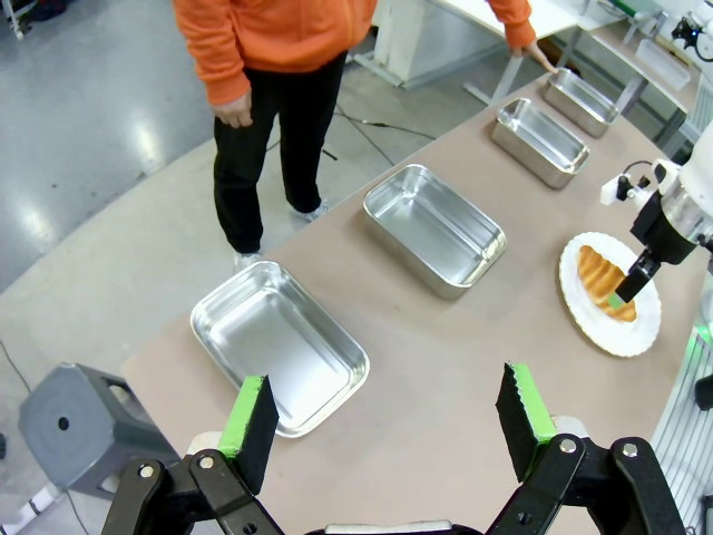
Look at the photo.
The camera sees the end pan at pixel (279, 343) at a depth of 0.467 m.
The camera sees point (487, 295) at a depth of 0.541 m.
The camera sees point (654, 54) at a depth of 1.147 m.
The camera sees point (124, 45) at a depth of 2.106 m.
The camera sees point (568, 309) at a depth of 0.548 m.
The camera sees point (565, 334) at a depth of 0.528 m.
